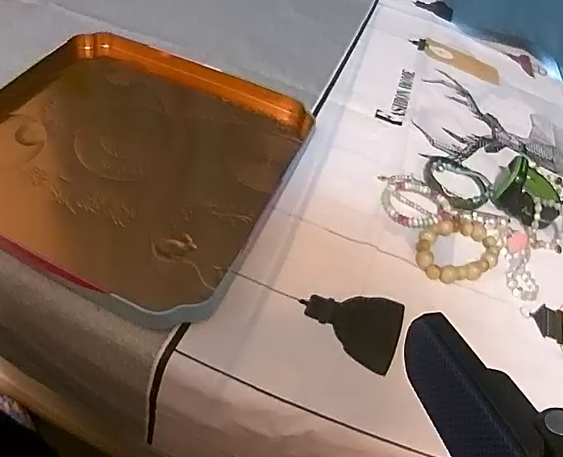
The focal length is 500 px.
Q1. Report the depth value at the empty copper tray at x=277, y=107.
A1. 0.427 meters

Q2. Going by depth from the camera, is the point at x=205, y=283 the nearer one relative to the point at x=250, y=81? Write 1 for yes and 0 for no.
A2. 1

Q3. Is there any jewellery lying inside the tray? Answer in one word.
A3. No

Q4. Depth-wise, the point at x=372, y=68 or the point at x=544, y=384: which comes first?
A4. the point at x=544, y=384

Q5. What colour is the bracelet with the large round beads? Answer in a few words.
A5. Yellowish tan

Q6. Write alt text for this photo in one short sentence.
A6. A shiny tray sits beside a pile of beaded bracelets on a printed cloth.

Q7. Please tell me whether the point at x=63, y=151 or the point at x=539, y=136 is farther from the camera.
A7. the point at x=539, y=136

